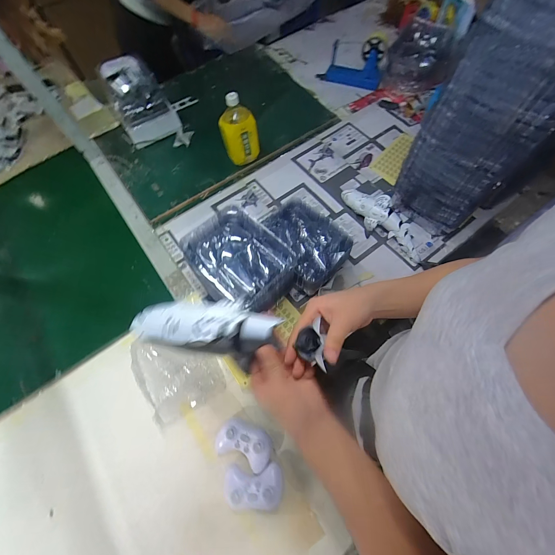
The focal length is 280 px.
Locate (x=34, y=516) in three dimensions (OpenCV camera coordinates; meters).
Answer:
(-0.467, 0.459, 0.528)

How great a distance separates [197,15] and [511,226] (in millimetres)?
1208

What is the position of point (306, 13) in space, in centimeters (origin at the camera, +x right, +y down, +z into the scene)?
(13.3, -120.4, 125.5)

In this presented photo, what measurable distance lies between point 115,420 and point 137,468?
0.366ft

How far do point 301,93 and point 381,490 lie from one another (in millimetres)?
1170

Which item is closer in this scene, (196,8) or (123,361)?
(123,361)

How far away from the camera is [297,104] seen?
101.7cm

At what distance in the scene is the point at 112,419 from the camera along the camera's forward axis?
0.605m

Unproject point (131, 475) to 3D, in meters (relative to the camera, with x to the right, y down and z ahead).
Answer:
(-0.299, 0.403, 0.561)

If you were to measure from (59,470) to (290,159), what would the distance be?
38.68 inches

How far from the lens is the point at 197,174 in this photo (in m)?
0.910

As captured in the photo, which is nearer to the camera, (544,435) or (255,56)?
(544,435)

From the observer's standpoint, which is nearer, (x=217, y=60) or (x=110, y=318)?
(x=110, y=318)

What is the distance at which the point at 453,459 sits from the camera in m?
0.179

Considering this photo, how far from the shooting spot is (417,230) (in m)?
0.772

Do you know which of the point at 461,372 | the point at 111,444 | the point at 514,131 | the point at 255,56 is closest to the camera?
the point at 461,372

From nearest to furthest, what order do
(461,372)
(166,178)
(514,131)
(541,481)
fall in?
1. (541,481)
2. (461,372)
3. (514,131)
4. (166,178)

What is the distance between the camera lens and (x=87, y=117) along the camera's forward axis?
972 mm

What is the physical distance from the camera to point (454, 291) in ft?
0.870

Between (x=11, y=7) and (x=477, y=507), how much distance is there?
1.089 meters

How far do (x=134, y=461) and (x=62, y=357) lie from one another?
1.046 ft

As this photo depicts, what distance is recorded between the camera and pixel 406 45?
93.6cm

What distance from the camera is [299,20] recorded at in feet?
4.038
